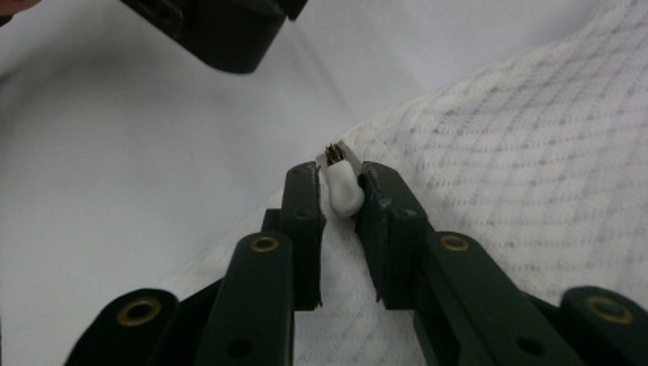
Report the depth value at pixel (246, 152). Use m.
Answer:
0.139 m
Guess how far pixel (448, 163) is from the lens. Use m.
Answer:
0.108 m
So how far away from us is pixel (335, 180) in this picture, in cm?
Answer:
9.2 cm
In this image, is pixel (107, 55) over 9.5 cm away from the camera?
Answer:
yes
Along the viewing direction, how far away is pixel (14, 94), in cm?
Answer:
20.3 cm
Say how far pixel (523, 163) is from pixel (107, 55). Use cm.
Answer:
21.3 cm
